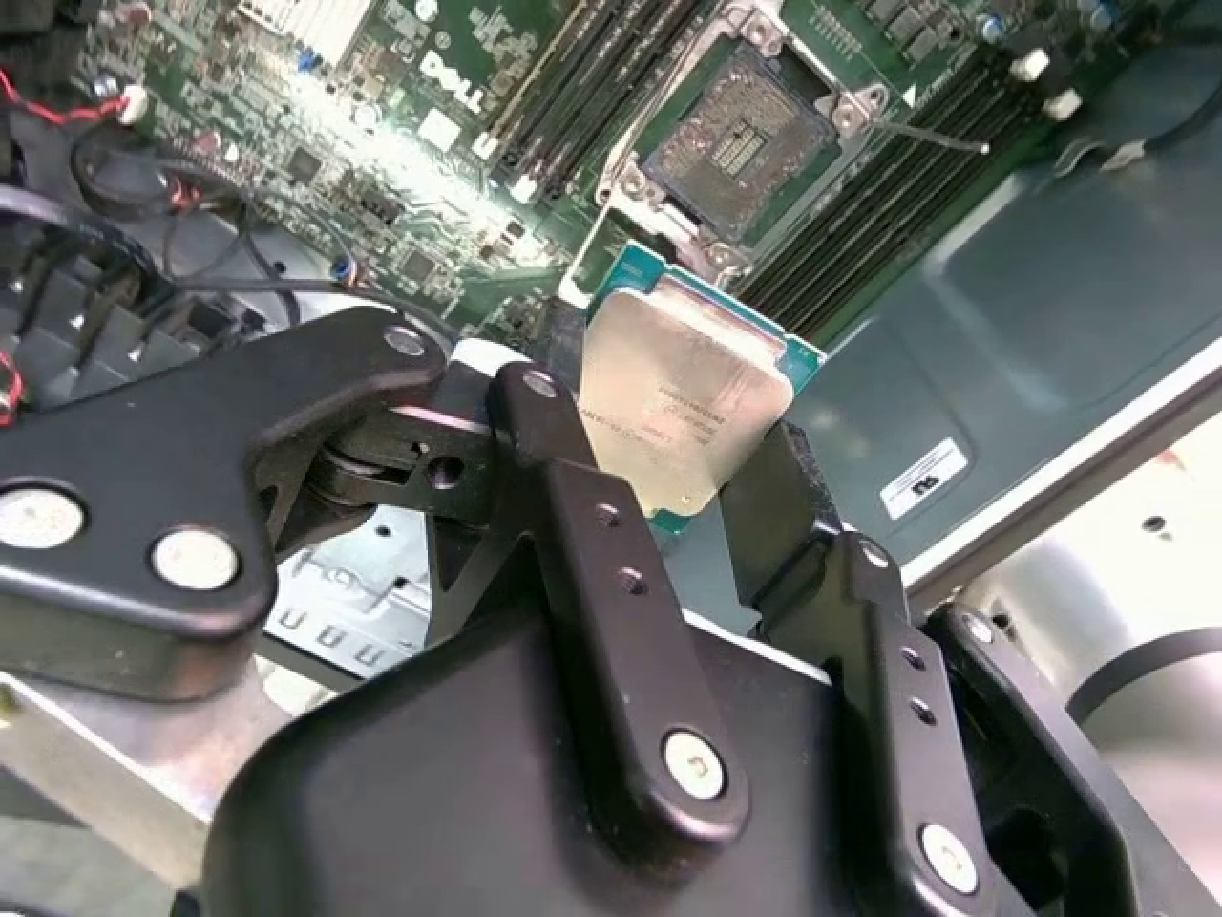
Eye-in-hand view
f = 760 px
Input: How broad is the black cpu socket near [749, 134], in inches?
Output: Around 2.2 inches, I'd say.
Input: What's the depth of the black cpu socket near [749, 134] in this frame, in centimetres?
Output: Maybe 29.3 centimetres.
